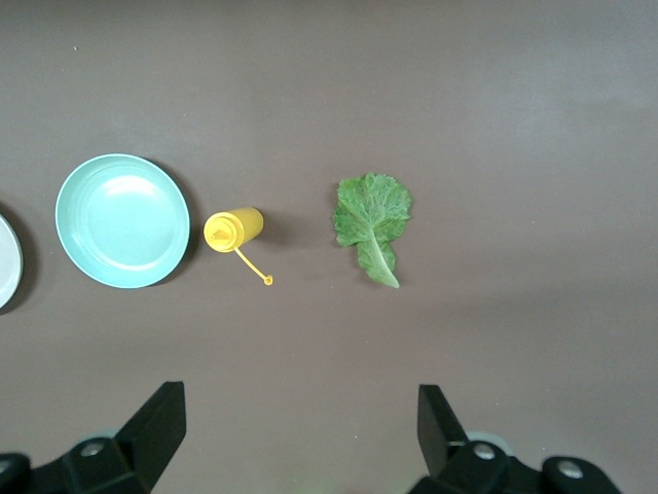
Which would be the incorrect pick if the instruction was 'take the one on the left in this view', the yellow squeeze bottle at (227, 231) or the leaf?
the leaf

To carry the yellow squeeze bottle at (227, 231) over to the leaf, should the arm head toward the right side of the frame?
yes

